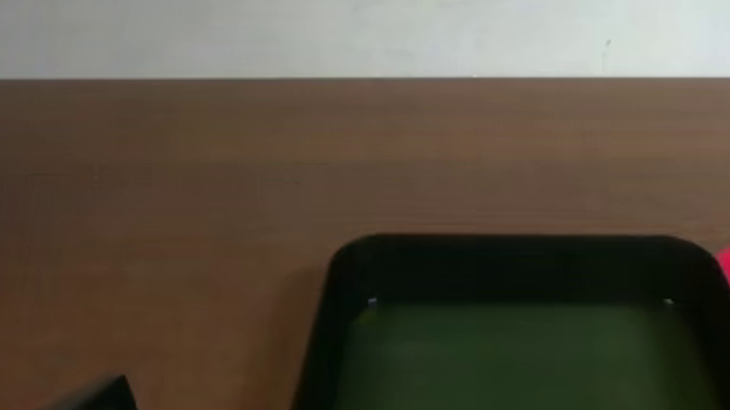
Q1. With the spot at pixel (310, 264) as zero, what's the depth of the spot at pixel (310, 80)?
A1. about 232 mm

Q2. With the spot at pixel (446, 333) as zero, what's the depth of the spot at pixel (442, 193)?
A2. about 113 mm

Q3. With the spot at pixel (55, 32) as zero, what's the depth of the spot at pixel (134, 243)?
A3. about -218 mm

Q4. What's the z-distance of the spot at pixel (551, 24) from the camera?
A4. about 578 mm

